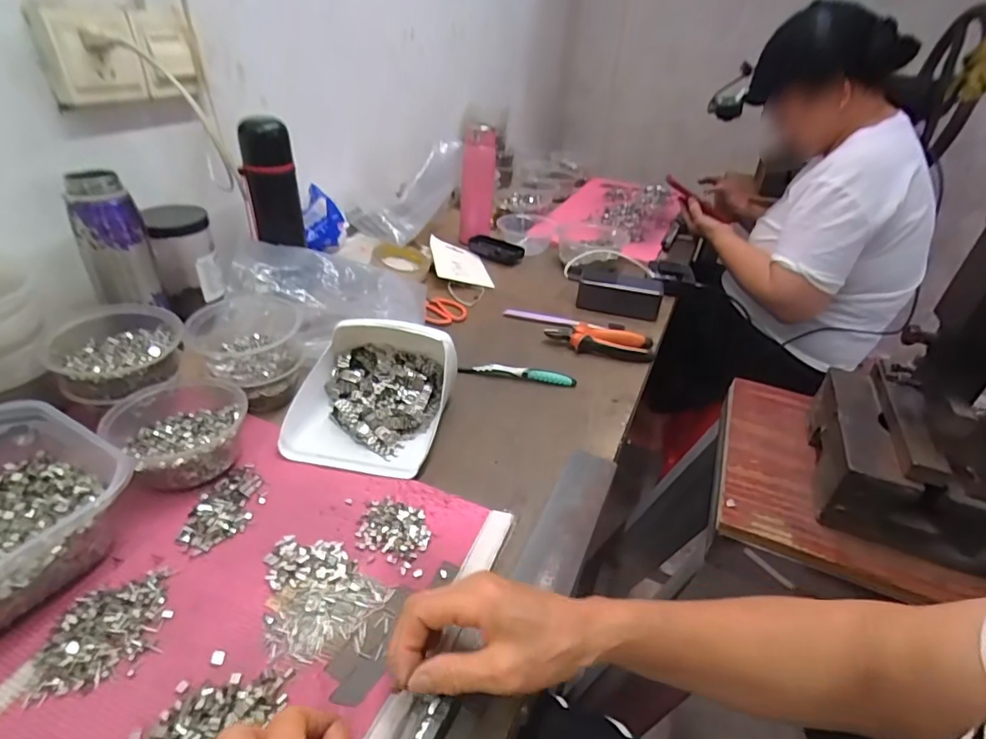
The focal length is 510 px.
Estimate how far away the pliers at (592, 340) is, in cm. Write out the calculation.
Edge pixels: (544, 332), (653, 350)
True size across the view ~ 15.9 cm
Size in the image = sqrt((653 - 544)**2 + (350 - 332)**2) = 110 px
Distance = focal length * true size / size in the image = 510 * 15.9 / 110 = 73.7 cm
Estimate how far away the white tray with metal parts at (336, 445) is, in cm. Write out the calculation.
Edge pixels: (395, 320), (346, 471)
True size across the view ~ 16.8 cm
Size in the image = sqrt((395 - 346)**2 + (471 - 320)**2) = 159 px
Distance = focal length * true size / size in the image = 510 * 16.8 / 159 = 53.9 cm
